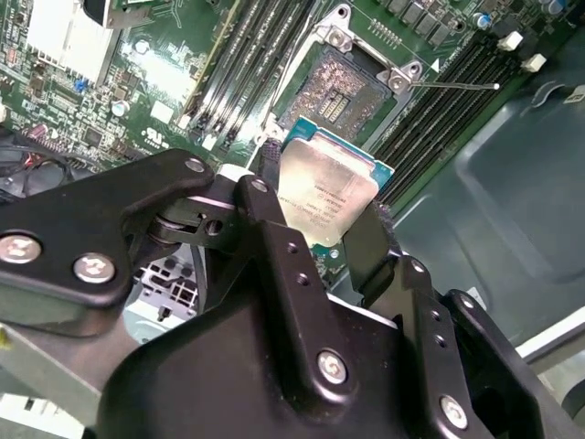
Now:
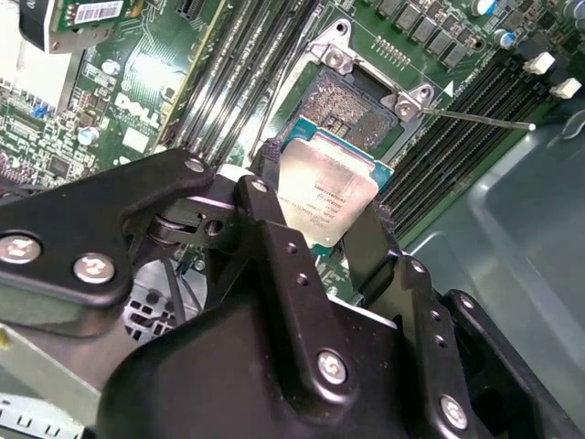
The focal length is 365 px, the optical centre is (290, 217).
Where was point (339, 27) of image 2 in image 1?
[340, 11]
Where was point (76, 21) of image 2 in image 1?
[129, 1]
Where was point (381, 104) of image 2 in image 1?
[377, 79]
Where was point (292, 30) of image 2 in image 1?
[301, 14]
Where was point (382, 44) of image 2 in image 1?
[377, 26]
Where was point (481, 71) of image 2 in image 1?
[462, 50]
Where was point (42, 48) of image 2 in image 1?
[101, 23]
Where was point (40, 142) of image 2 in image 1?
[77, 114]
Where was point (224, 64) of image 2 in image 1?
[242, 43]
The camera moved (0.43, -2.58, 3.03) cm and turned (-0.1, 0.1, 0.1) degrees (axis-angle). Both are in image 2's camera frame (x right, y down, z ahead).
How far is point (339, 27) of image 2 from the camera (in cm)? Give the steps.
In image 1: (340, 11)
Lens distortion: small
Without the rotation = (340, 11) rotated by (0.1, -0.1, -0.1) degrees = (339, 10)
Shift in y = 10 - 27 = -17 px
Pixels from centre = 10 - 217 = -207 px
Depth = (focal length * move down - pixels from centre * move ahead) / shift = (365 * (-2.58) - (-207) * 3.03) / (-17) = (-941.7 - (-627.21)) / (-17) = -314.49 / (-17) = 18.5 cm
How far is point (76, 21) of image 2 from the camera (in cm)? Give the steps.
In image 1: (129, 1)
Lens distortion: small
Without the rotation = (129, 1) rotated by (0.1, -0.1, -0.1) degrees = (128, 0)
Shift in x = 128 - 76 = 52 px
Pixels from centre = 128 - 290 = -162 px
Depth = (focal length * move right - pixels from centre * move ahead) / shift = (365 * 0.43 - (-162) * 3.03) / 52 = (156.95 - (-490.86)) / 52 = 647.81 / 52 = 12.5 cm
